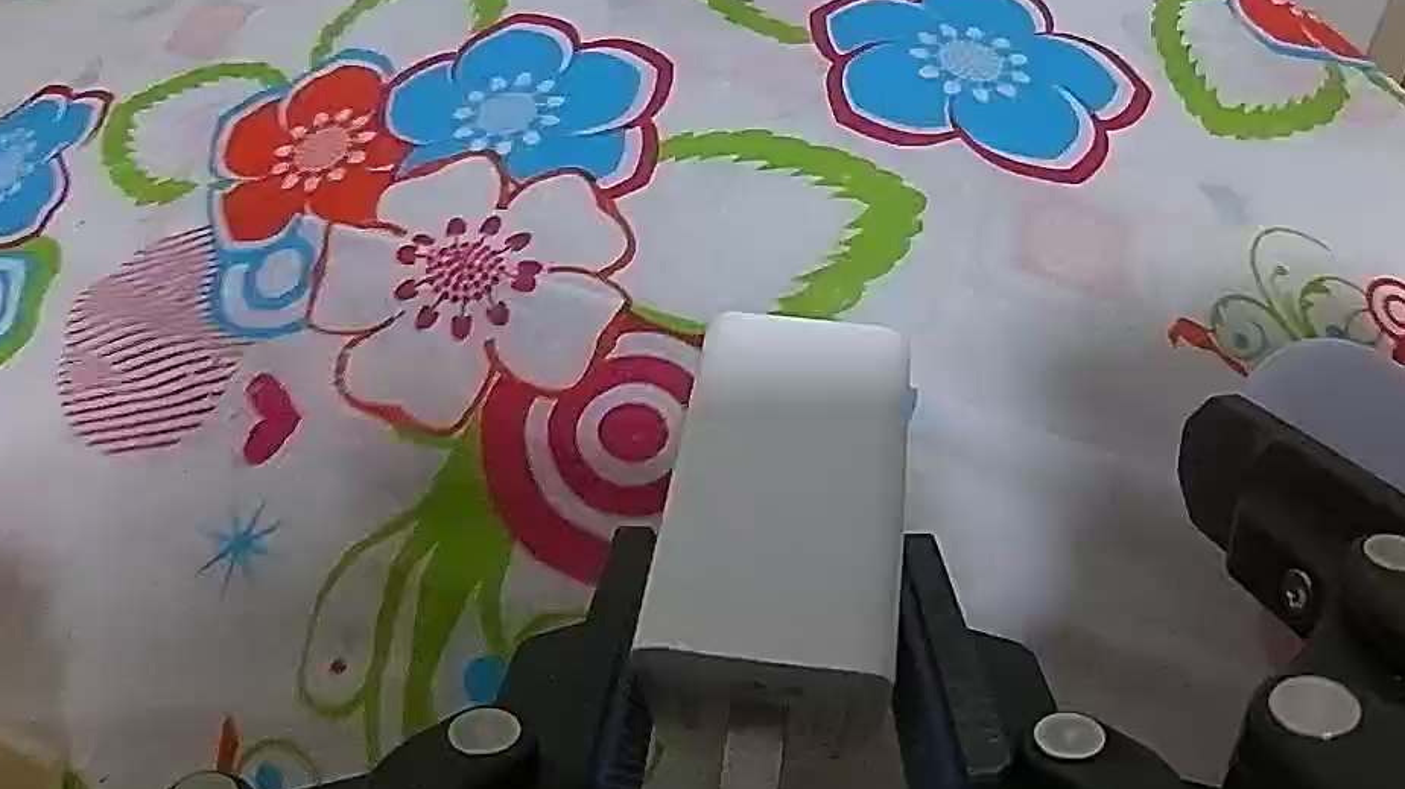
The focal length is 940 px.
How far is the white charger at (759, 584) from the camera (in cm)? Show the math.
Real size ≈ 2.5 cm
Opposite edges: (651, 566), (898, 609)
Apparent size = √((898 - 651)² + (609 - 566)²) = 251 px
Distance from the camera = focal length · real size / apparent size = 940 · 2.5 / 251 = 9.4 cm
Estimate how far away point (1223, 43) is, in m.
0.232
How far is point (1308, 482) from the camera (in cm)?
9.3
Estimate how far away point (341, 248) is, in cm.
19.1
